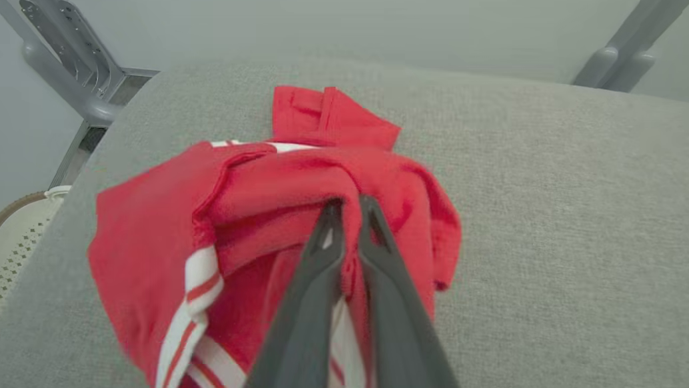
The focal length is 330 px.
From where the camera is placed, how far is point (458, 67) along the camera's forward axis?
60.5 cm

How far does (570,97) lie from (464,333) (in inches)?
9.95

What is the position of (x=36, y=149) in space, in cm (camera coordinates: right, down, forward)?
(-52.1, -7.6, 52.5)

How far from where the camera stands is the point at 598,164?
25.0 cm

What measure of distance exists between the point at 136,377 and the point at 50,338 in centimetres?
6.8

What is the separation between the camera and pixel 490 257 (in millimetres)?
209

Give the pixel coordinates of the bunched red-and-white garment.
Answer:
[168,238]

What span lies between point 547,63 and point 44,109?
2.909ft

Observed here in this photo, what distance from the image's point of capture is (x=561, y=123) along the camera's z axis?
0.28 metres

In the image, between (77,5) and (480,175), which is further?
(77,5)

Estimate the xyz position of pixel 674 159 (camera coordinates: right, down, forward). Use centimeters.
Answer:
(26.8, -2.8, 25.7)

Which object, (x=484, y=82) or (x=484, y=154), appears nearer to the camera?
(x=484, y=154)

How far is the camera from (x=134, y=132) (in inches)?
11.07

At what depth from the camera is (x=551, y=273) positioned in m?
0.20

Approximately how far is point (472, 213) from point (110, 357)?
0.797ft

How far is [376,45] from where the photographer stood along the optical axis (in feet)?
1.93

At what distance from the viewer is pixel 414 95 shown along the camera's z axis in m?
0.29

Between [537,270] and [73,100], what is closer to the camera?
[537,270]
